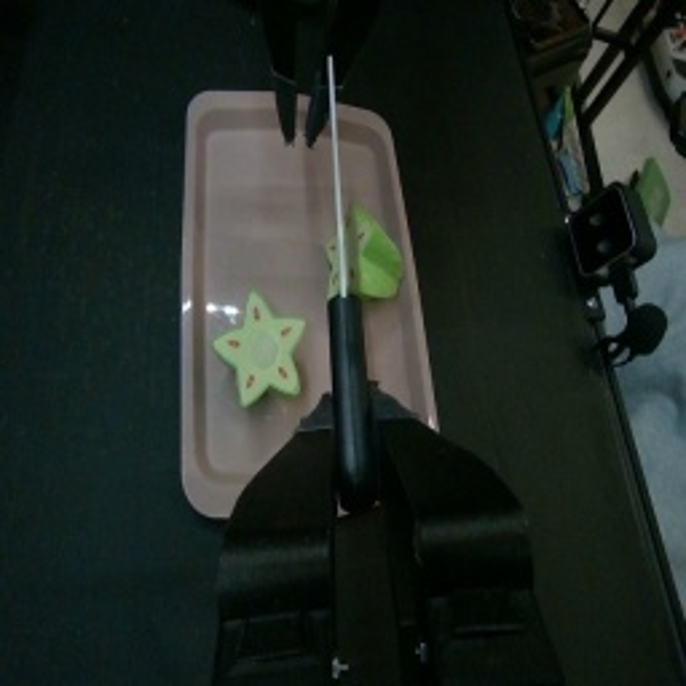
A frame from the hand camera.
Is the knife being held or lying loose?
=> Held in the gripper
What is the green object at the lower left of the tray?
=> A star-shaped fruit slice, probably a toy
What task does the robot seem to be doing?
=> It seems to be cutting a piece of star-shaped fruit.
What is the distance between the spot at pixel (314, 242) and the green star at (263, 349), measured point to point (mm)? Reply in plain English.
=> Straight-line distance, the spot at pixel (314, 242) to the green star at (263, 349): 83 millimetres.
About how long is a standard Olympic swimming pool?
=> A standard Olympic swimming pool is 50 metres long.
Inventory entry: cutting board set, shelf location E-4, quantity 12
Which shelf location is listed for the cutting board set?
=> E-4
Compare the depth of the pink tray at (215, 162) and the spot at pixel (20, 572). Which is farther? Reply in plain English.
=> Out of the pink tray at (215, 162) and the spot at pixel (20, 572), the one further from the camera is the pink tray at (215, 162).
